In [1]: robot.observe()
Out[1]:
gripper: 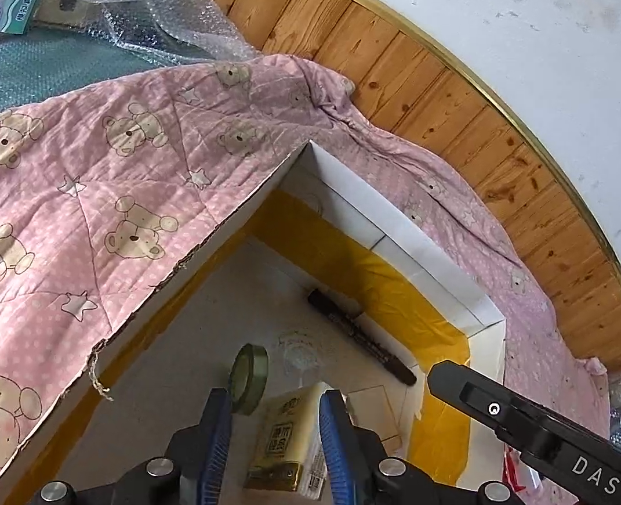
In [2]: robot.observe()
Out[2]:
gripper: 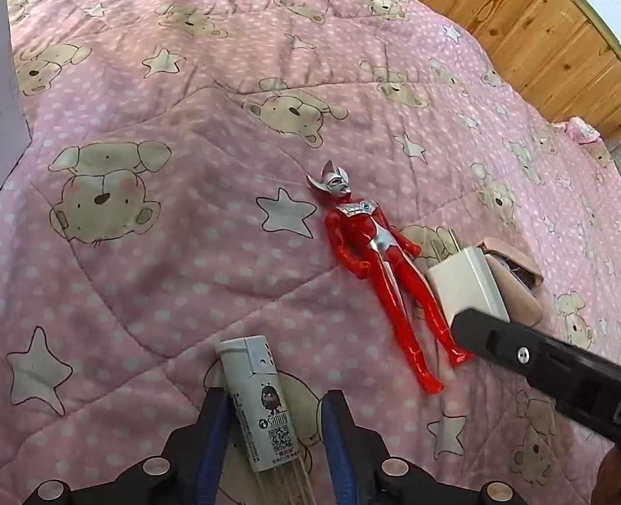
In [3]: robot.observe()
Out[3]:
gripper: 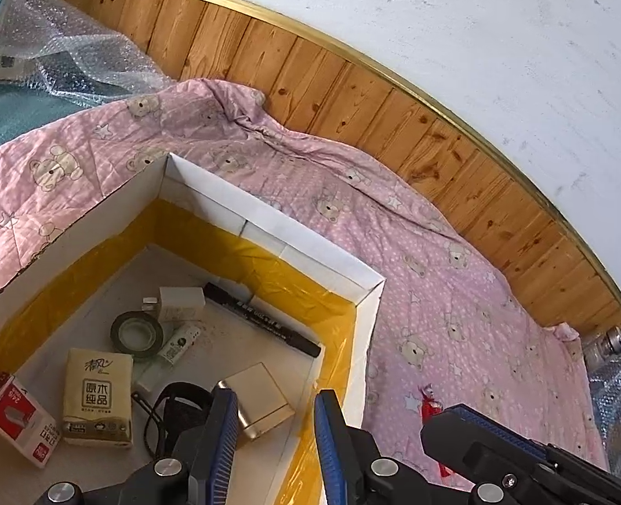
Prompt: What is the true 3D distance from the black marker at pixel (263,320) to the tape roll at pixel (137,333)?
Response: 12.8 cm

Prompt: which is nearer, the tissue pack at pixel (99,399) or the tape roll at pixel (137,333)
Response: the tissue pack

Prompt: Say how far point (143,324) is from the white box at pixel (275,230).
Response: 14.5 cm

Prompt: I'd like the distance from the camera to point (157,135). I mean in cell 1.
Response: 32.6 cm

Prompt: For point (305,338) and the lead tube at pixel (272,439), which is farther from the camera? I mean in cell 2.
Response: point (305,338)

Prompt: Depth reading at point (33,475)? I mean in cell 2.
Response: 7.3 cm

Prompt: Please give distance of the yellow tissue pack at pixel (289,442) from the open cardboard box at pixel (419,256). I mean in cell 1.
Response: 17.0 cm

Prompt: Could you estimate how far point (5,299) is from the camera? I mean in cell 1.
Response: 17.5 cm

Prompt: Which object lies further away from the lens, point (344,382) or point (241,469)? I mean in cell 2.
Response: point (344,382)

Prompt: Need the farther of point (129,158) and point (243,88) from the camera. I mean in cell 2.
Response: point (243,88)

